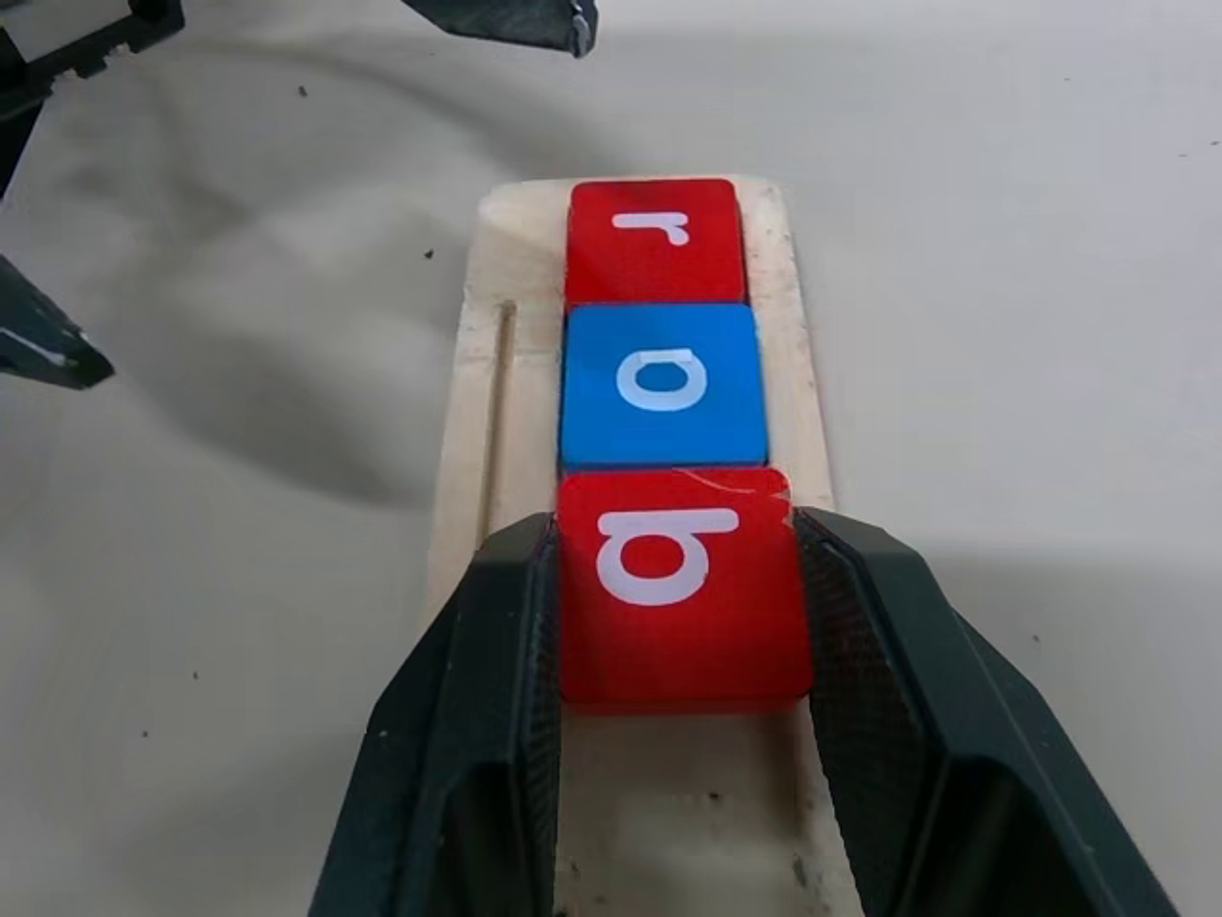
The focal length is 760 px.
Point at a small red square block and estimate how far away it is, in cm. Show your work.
Pixel: (680, 577)
Edges: (682, 470), (687, 711)
Apparent size = sqrt((687 - 682)^2 + (711 - 470)^2) = 241 px
Real size ≈ 3.1 cm
Depth = focal length * real size / apparent size = 760 * 3.1 / 241 = 9.8 cm
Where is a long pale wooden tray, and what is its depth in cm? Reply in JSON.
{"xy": [694, 816], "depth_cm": 9.4}
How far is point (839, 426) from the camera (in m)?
0.125
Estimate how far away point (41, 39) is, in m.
0.111
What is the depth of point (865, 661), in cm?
7.1
